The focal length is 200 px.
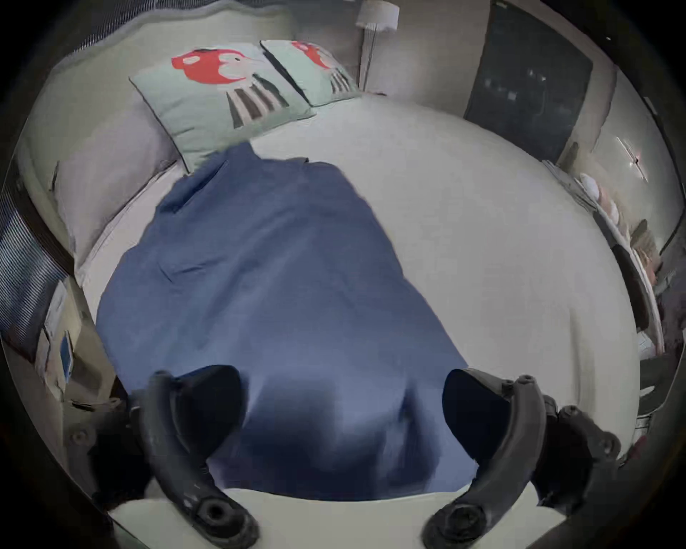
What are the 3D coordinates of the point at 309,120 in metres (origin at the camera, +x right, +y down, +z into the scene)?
(-0.094, -0.430, 0.459)

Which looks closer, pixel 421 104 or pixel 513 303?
pixel 513 303

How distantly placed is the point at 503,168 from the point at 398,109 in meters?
0.505

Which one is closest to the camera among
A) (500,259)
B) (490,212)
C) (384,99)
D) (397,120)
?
(500,259)

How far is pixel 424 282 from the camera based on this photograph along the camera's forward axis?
19.4 cm

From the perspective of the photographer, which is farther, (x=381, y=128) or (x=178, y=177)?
(x=381, y=128)

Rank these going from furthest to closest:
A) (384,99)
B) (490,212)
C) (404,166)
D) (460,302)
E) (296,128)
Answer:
(384,99)
(296,128)
(404,166)
(490,212)
(460,302)

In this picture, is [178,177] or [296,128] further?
[296,128]

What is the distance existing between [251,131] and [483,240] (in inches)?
19.39

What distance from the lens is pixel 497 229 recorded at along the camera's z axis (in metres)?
0.252

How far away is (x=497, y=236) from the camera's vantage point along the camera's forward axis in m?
0.242

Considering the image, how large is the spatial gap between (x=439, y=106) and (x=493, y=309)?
9.118 ft

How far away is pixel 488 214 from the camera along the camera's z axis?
0.879ft

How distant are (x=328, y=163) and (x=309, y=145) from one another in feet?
0.307

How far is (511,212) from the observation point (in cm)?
28.5

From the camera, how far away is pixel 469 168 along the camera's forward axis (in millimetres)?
361

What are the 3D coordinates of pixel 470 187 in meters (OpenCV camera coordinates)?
(0.234, -0.160, 0.308)

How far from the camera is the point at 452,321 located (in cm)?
17.1

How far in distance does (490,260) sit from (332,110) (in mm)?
671

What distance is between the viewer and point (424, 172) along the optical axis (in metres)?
0.317

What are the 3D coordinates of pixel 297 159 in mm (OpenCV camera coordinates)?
(-78, -193, 301)

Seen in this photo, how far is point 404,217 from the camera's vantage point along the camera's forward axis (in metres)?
0.244

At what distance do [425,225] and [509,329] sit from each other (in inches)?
6.30
